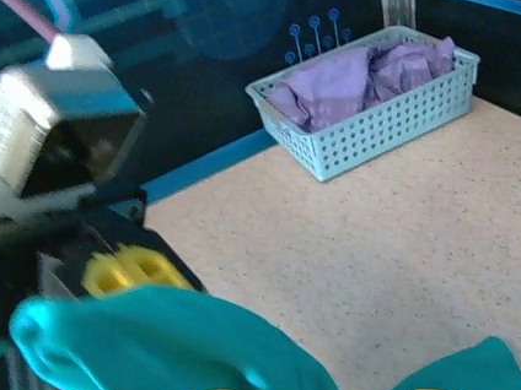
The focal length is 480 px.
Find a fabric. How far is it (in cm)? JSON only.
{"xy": [343, 84], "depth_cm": 67.9}
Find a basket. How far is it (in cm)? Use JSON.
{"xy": [334, 150], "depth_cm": 64.2}
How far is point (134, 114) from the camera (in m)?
0.174
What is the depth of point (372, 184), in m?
0.652
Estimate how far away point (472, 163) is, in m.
0.649
